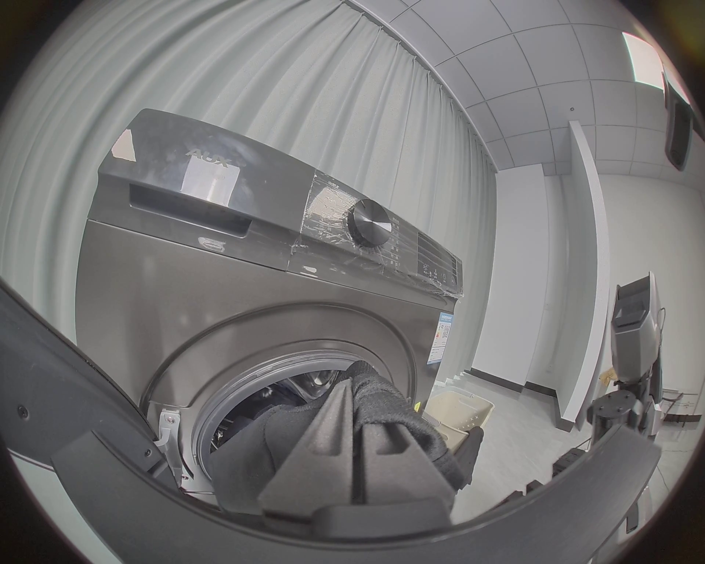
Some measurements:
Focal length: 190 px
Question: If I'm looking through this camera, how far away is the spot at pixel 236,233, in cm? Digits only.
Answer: 15.5

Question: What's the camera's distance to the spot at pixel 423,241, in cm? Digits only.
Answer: 31.1

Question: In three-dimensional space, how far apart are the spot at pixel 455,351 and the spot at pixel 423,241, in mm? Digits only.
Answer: 1809

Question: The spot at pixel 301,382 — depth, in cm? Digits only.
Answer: 53.4

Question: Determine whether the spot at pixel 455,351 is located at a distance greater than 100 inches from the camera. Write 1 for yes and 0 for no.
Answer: 0

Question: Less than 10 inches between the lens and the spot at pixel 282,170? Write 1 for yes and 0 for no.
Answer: 1

